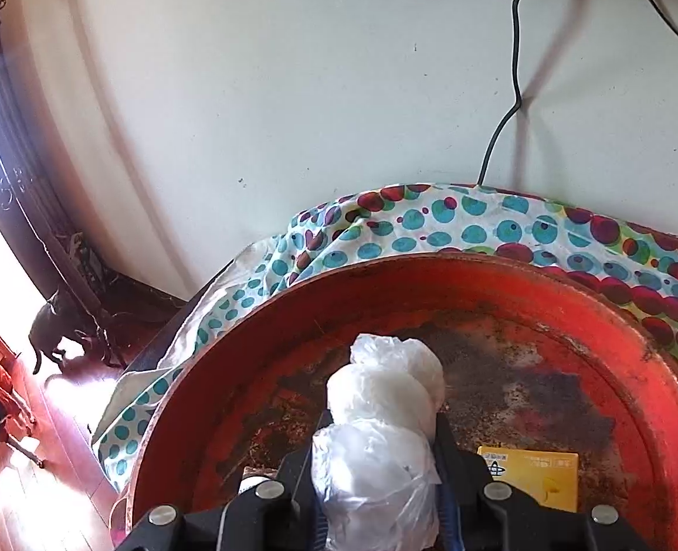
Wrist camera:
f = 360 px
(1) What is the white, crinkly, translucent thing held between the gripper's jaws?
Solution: Bunched-up plastic bag material
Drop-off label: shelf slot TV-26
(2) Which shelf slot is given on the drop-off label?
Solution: The drop-off label gives shelf slot TV-26.
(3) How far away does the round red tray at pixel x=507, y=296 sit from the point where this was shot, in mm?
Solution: 240 millimeters.
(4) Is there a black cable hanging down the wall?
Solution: Yes, a black cable runs down the wall.
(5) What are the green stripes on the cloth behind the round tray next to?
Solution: The cloth has dots, not stripes.
